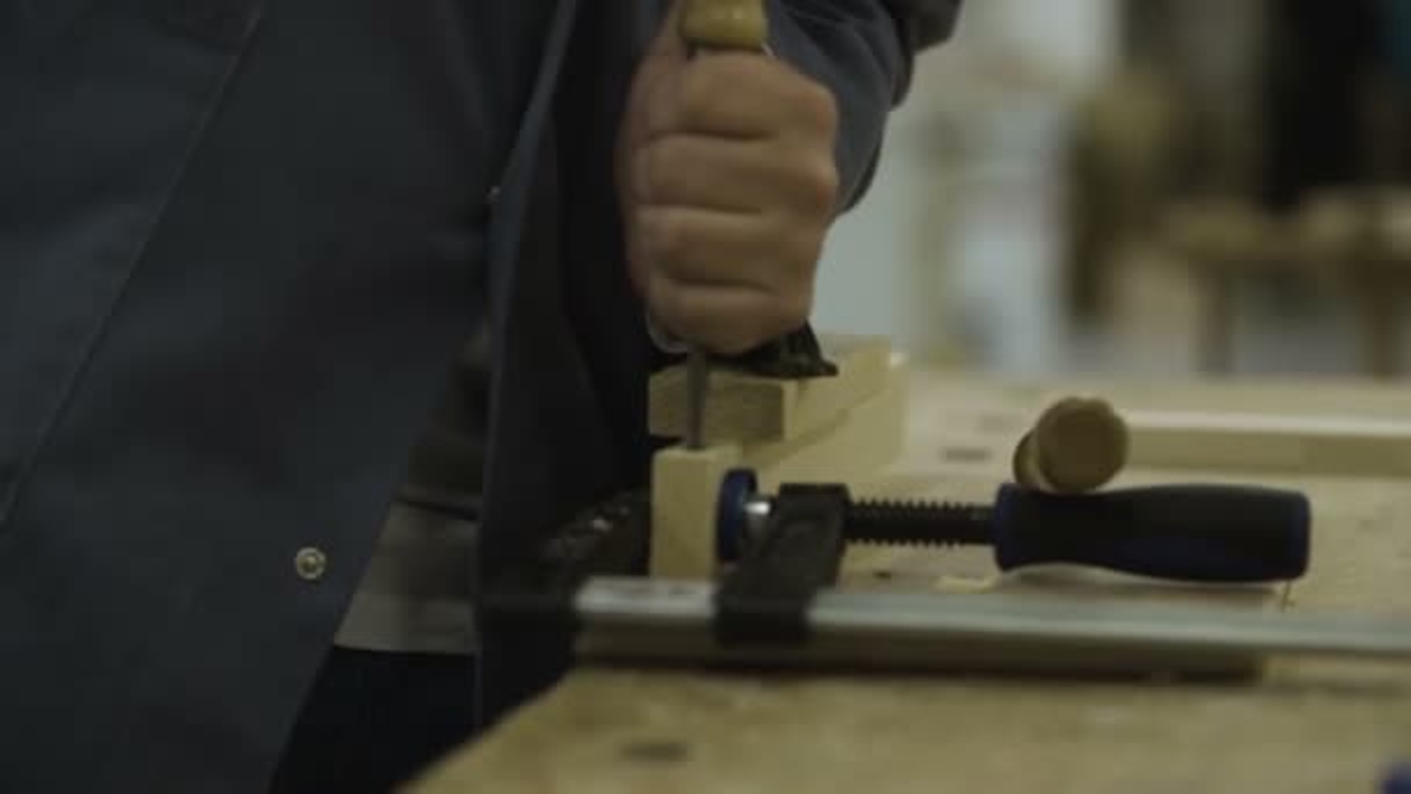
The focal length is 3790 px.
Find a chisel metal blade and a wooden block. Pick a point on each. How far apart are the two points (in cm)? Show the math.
Chisel metal blade: at (697, 398), depth ≈ 118.8 cm
Wooden block: at (773, 465), depth ≈ 124.4 cm
Difference in the image plane ≈ 3.3 cm
Depth difference = 124.4 - 118.8 = 5.6 cm
Straight-line distance = sqrt(difference in the image plane^2 + depth difference^2) = sqrt(3.3^2 + 5.6^2) = 6.5 cm
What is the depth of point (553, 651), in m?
1.166
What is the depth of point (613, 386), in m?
1.249
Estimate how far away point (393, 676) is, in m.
1.246
